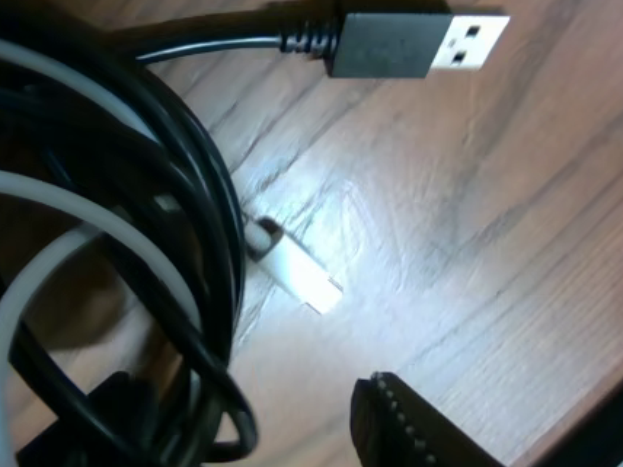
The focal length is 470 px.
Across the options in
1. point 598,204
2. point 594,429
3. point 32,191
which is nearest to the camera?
point 32,191

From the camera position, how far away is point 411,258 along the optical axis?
13.5cm

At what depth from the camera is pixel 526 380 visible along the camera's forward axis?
0.196m

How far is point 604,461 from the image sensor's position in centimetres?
23.0

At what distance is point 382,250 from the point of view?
0.422ft

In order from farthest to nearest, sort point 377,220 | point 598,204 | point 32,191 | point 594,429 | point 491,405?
point 594,429, point 491,405, point 598,204, point 377,220, point 32,191

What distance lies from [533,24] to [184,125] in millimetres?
90

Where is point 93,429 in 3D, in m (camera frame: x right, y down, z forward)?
(-0.032, 0.029, 0.067)

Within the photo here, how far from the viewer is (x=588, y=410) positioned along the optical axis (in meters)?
0.236

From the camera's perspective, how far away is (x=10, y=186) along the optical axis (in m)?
0.059

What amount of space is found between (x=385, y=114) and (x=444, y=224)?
40 millimetres

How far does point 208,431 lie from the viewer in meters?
0.090

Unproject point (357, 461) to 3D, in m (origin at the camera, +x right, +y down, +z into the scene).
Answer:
(0.015, 0.080, 0.168)

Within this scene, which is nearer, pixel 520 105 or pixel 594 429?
pixel 520 105

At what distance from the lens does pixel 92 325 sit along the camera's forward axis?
0.320 feet

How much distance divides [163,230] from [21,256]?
3.0 centimetres

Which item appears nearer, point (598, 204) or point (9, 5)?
point (9, 5)

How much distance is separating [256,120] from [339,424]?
0.343ft

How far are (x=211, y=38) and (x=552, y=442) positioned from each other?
24.0 centimetres

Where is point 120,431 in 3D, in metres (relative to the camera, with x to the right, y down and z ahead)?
(-0.031, 0.032, 0.072)

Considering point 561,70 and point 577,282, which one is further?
point 577,282

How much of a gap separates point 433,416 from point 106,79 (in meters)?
0.073

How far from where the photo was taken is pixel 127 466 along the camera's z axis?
0.237ft
